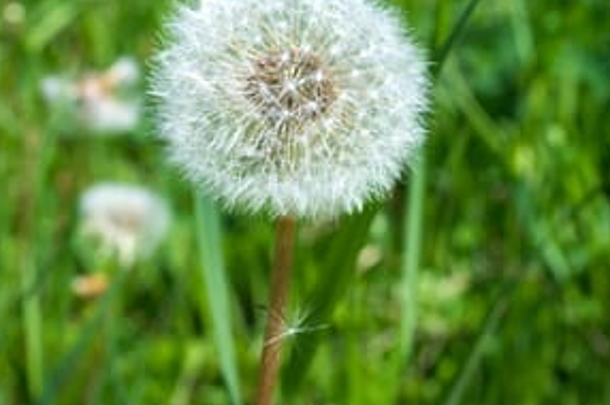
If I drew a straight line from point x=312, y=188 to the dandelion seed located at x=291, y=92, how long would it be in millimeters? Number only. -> 20
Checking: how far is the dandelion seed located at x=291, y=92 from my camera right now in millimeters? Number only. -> 344
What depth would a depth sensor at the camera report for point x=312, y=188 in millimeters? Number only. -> 333
